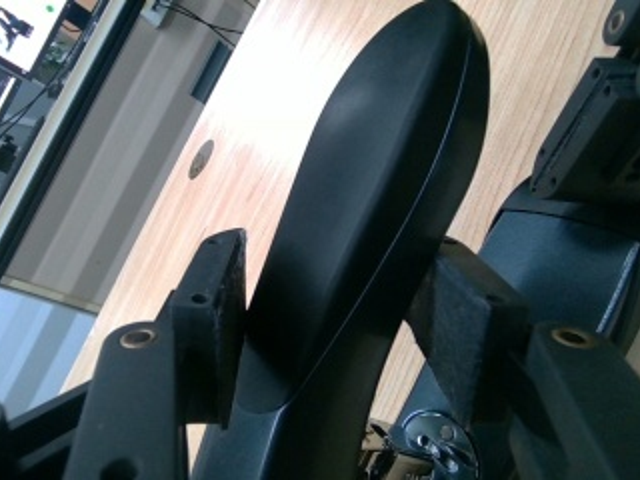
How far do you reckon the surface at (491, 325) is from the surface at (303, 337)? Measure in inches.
approximately 1.2 in
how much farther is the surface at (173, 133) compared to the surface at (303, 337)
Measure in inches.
approximately 55.9 in
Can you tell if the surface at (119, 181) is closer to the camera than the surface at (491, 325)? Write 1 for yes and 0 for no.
0
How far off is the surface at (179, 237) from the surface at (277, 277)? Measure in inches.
approximately 14.4 in
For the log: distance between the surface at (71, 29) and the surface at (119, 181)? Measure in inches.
approximately 29.9 in
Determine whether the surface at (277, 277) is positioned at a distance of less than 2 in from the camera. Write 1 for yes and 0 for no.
0
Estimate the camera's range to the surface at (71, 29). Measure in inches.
approximately 64.9 in
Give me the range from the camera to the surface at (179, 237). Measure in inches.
approximately 16.9 in
